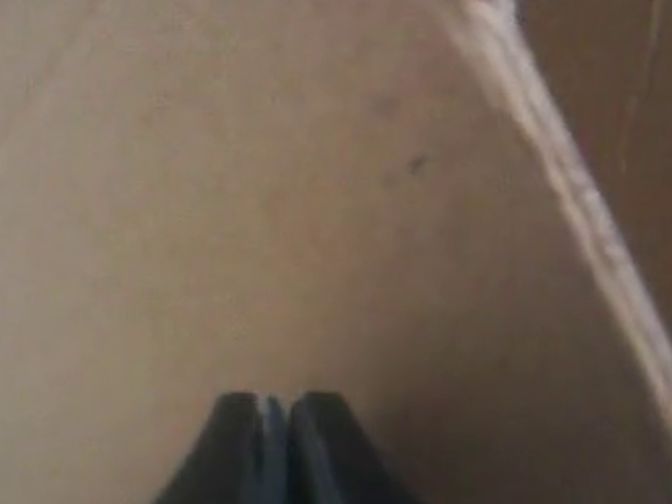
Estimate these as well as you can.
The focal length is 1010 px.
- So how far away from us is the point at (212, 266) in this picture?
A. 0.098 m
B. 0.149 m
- B.
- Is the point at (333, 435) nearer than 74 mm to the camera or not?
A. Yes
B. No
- B.
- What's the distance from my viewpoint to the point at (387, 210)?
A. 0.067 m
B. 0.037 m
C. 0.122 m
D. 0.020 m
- C.
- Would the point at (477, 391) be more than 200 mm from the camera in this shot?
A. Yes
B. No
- B.
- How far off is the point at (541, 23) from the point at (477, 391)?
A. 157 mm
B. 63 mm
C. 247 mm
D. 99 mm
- C.
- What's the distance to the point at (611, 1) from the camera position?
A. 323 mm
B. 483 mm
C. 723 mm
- A.
